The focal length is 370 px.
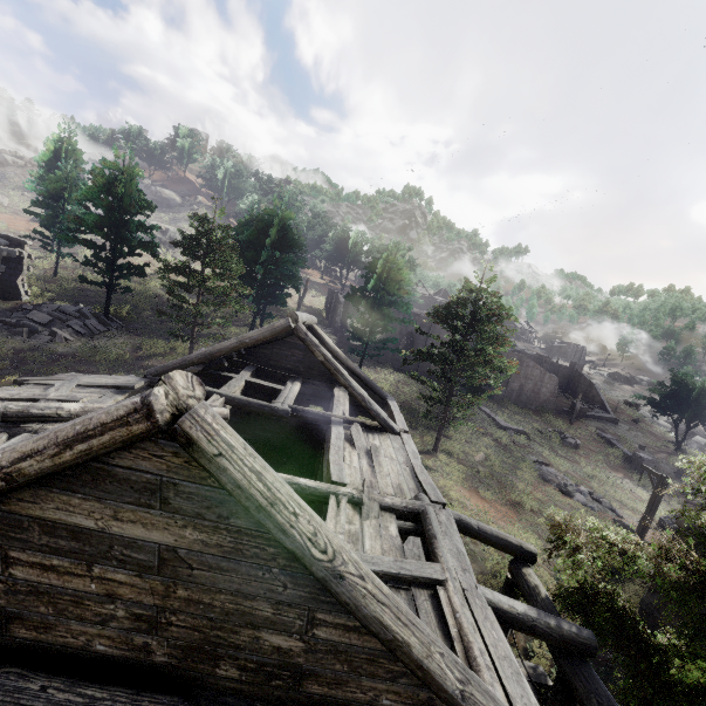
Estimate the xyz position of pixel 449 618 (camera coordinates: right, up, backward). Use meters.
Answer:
(1.48, -4.12, -5.77)

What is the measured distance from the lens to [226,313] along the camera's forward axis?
37.8m

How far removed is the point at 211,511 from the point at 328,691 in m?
2.37

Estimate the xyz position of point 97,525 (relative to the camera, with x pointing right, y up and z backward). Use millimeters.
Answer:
(-2397, -1616, -3454)

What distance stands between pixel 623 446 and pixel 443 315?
1279 inches

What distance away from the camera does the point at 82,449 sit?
10.5 ft

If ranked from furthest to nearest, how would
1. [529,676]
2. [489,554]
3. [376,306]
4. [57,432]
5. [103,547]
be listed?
[376,306], [489,554], [529,676], [103,547], [57,432]

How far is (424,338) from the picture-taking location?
40805 mm

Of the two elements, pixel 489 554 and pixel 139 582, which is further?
pixel 489 554

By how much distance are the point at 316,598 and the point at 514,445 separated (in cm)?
3004

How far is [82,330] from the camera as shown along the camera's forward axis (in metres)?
23.1

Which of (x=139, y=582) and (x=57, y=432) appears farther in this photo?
(x=139, y=582)

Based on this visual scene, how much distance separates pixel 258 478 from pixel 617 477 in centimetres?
3969

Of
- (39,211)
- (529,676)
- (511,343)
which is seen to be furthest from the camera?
(39,211)

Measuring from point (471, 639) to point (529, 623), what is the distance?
1.77 m

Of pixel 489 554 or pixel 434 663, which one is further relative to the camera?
pixel 489 554

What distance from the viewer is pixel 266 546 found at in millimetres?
3529

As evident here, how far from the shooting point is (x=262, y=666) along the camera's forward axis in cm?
380

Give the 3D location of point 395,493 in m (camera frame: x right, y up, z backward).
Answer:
(1.02, -3.45, -9.15)

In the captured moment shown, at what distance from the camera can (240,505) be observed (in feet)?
11.3

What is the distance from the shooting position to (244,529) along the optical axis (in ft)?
11.5

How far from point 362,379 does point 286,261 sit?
17272mm

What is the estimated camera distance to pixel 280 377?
17248 mm
